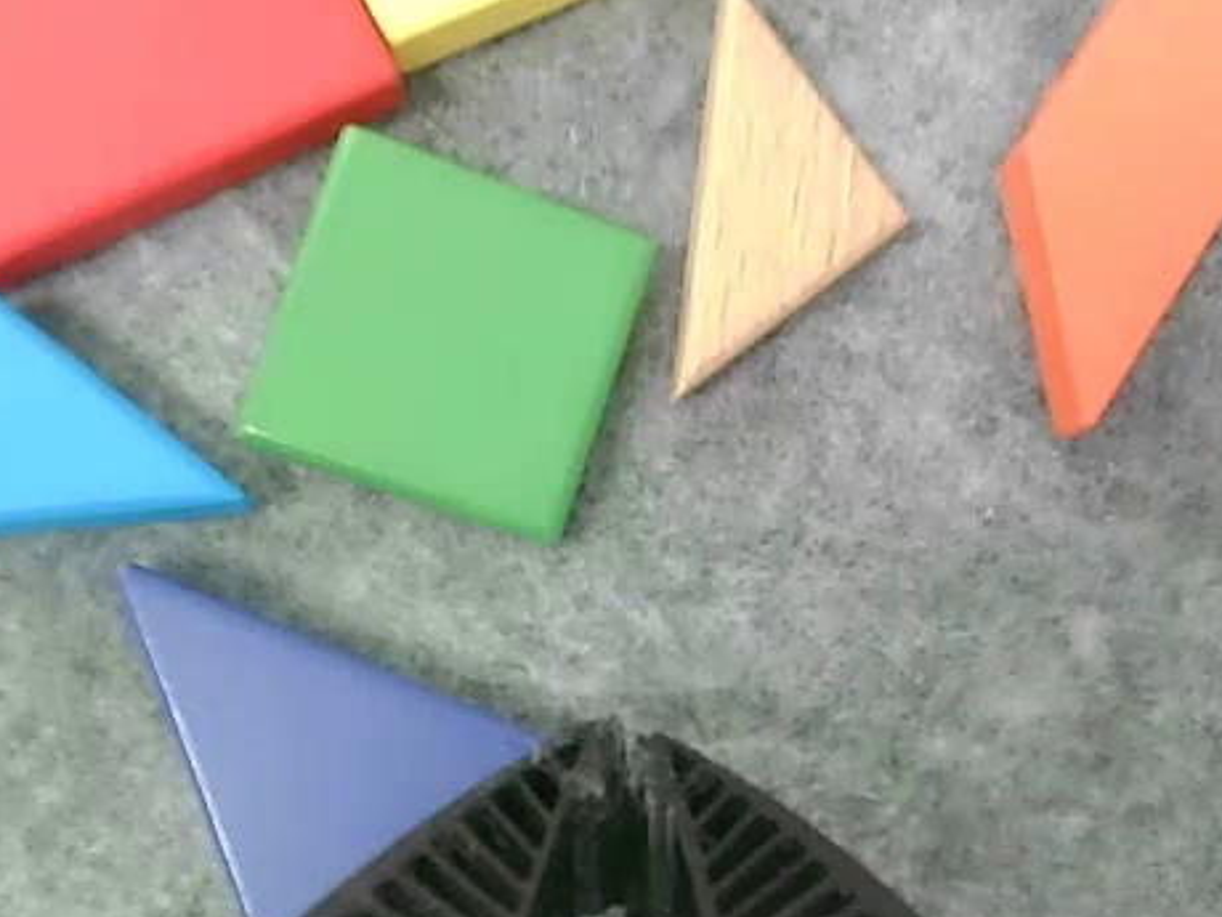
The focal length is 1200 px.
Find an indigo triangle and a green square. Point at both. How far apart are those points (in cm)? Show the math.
Indigo triangle: pixel (306, 742), depth ≈ 12.2 cm
Green square: pixel (447, 330), depth ≈ 12.7 cm
Difference across the image ≈ 4.5 cm
Depth difference = 12.7 - 12.2 = 0.5 cm
Total distance = √(difference across the image² + depth difference²) = √(4.5² + 0.5²) = 4.5 cm
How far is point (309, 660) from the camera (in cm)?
12.3
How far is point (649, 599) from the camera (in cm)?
13.9
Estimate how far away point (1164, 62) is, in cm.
14.5
